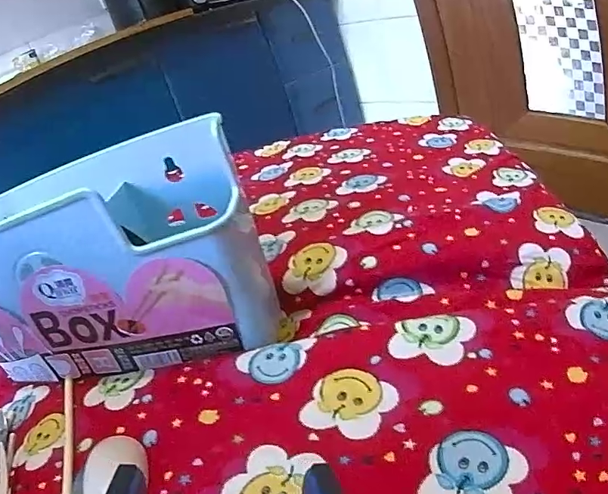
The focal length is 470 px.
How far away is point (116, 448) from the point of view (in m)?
0.174

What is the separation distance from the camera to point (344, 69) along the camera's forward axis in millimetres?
1520

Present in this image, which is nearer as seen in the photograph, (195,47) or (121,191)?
(121,191)

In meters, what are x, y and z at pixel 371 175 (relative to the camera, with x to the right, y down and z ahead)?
(0.056, -0.060, 0.378)

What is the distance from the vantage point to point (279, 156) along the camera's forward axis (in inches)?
18.62

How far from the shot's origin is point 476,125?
449 millimetres

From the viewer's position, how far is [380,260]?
270 mm

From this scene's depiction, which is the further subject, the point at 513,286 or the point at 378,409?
the point at 513,286

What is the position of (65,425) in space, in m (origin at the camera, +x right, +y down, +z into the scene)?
(-0.121, 0.088, 0.201)

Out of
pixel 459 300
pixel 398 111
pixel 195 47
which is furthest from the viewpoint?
pixel 398 111

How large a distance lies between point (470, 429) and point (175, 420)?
0.417 ft

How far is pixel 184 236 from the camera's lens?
198 mm

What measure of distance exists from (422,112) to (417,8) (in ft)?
1.191

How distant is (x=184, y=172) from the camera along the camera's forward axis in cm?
24.3

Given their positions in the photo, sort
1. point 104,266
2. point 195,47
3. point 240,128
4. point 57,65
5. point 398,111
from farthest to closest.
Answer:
point 398,111 → point 240,128 → point 195,47 → point 57,65 → point 104,266

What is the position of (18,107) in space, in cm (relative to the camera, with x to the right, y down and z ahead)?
(-49.2, -28.5, 70.6)

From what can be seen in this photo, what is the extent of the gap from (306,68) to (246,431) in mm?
1336

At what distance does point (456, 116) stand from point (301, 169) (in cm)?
19.4

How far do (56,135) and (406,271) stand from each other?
76.3 cm

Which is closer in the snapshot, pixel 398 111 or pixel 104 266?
pixel 104 266

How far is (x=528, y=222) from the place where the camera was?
0.886 ft

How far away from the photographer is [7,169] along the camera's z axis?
70.4cm

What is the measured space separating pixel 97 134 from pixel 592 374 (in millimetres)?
906
